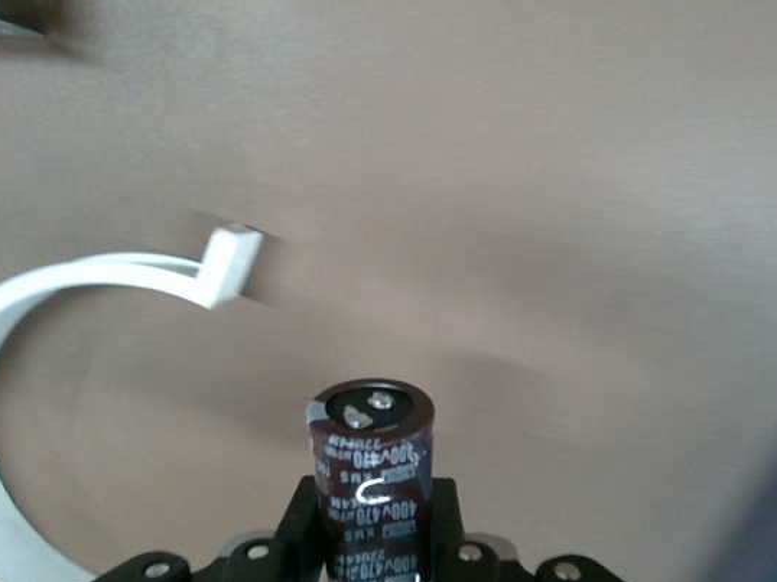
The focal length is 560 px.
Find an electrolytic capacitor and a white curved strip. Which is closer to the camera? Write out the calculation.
Electrolytic capacitor: pixel (370, 426), depth ≈ 12.8 cm
White curved strip: pixel (18, 565), depth ≈ 22.3 cm
Compare the depths: 12.8 < 22.3
Answer: electrolytic capacitor
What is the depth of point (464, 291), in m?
0.200
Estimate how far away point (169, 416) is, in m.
0.218
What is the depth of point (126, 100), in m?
0.185
